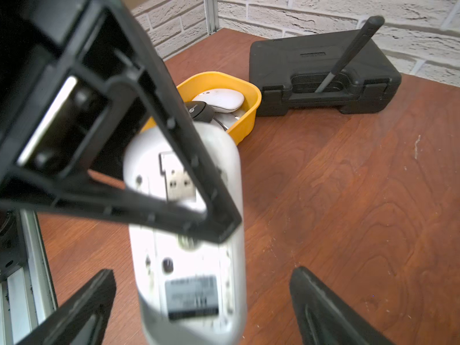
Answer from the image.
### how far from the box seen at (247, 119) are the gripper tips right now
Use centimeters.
26.6cm

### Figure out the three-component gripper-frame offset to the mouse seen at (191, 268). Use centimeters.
left: 0.6cm, then up: 1.4cm, then back: 0.5cm

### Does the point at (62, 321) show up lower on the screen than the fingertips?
yes

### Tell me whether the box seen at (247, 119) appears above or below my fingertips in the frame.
above

